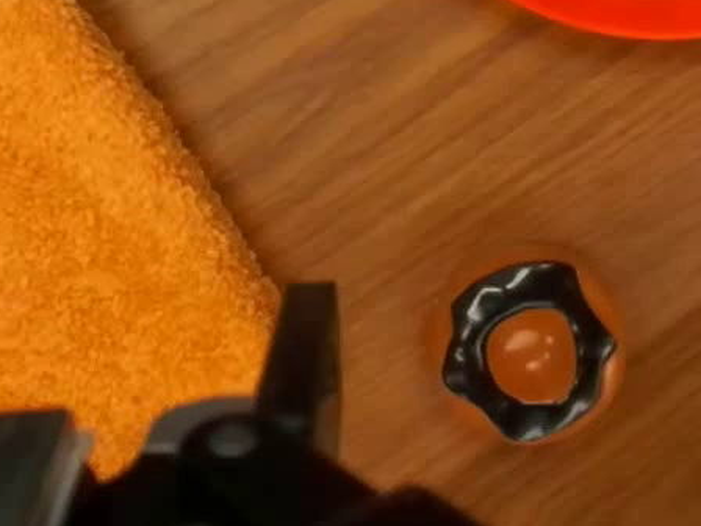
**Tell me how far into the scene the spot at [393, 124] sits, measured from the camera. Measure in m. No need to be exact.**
0.35 m

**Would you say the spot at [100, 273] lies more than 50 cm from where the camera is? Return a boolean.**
false

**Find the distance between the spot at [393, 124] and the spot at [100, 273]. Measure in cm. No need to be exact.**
10 cm

